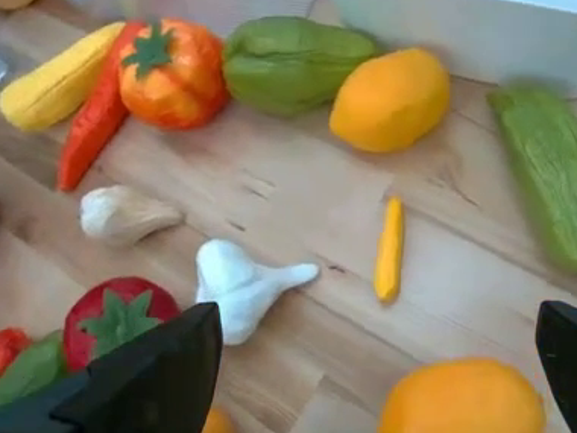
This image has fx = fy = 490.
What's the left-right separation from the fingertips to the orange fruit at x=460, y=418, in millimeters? 46 mm to the right
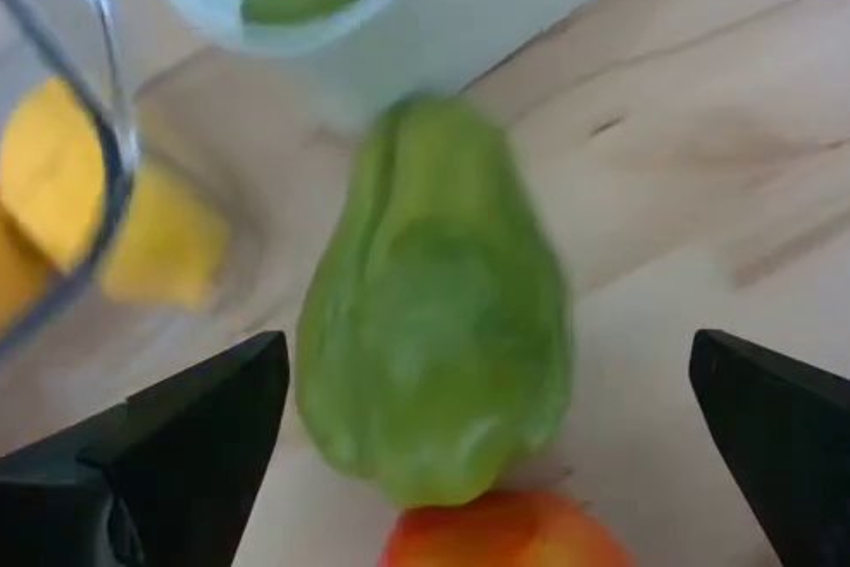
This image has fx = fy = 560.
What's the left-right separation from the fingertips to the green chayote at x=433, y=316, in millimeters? 11 mm to the left
